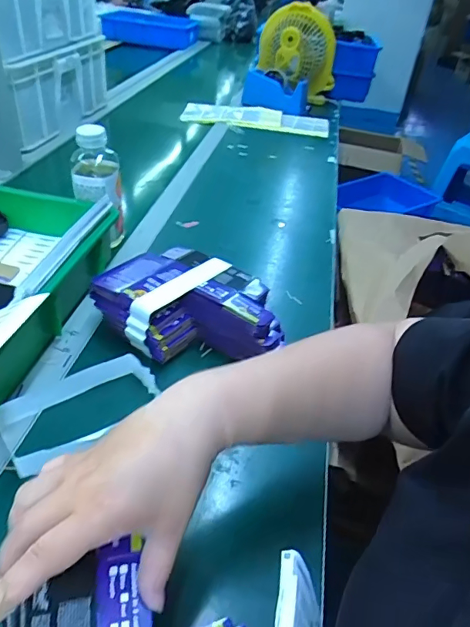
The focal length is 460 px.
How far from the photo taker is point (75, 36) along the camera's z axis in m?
1.136

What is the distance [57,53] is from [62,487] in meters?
1.100

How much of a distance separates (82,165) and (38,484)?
0.514 m

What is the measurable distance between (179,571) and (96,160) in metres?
0.550

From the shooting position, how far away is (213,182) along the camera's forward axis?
2.913 ft

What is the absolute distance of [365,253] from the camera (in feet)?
2.191

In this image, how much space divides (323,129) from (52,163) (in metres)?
0.774

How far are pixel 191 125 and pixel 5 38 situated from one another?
544 mm

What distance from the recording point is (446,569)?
0.782ft

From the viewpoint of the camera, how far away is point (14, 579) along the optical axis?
23.6cm

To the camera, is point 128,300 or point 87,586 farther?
point 128,300

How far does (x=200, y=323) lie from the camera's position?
1.826ft

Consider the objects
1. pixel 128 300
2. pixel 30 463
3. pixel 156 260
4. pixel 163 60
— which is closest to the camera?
pixel 30 463

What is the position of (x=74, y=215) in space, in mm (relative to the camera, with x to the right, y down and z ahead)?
(-247, -151, 709)

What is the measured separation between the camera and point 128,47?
216.1 centimetres

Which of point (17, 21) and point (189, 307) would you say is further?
point (17, 21)

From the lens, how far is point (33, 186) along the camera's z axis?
3.517 feet

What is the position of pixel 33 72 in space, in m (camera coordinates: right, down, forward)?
(-0.424, -0.507, 0.972)

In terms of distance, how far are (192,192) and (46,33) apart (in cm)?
55.7

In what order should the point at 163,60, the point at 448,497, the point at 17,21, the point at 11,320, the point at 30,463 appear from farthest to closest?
1. the point at 163,60
2. the point at 17,21
3. the point at 11,320
4. the point at 30,463
5. the point at 448,497

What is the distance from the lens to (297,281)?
739 mm

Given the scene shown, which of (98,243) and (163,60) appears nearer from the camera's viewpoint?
(98,243)

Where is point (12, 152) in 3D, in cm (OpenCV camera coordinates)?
(-46.1, -33.3, 95.8)
